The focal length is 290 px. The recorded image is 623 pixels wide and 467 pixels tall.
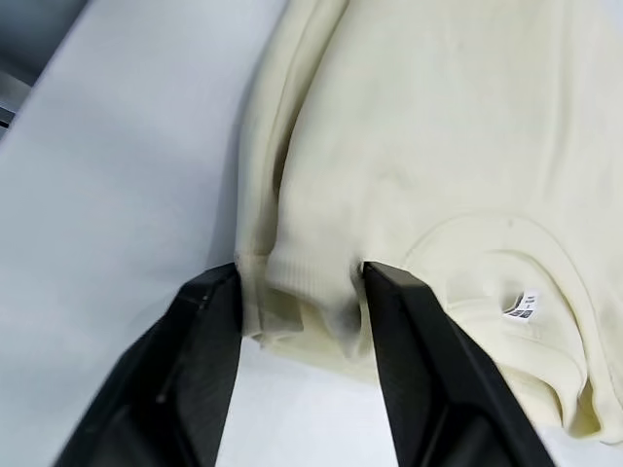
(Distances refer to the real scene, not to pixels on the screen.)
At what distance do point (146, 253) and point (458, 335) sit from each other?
0.262 feet

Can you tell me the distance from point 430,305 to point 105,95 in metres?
0.099

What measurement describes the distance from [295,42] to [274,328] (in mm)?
89

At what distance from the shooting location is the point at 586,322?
6.17 inches

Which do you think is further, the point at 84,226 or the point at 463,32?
the point at 463,32

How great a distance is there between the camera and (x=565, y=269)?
0.150m

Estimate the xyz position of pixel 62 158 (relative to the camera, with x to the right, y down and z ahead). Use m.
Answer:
(-0.063, -0.024, 0.075)

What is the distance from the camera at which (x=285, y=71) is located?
91 mm

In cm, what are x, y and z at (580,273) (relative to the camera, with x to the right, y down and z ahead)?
(14.3, 1.3, 15.6)

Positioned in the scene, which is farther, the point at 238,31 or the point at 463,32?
the point at 463,32

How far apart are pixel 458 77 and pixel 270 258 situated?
0.362 ft

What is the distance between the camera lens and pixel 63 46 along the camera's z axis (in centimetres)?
7.5

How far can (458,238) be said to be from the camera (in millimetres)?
126

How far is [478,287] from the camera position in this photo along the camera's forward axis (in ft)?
0.433

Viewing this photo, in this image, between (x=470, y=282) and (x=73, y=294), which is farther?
(x=470, y=282)

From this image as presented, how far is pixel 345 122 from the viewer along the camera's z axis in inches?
3.80

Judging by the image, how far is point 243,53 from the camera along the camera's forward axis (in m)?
0.090
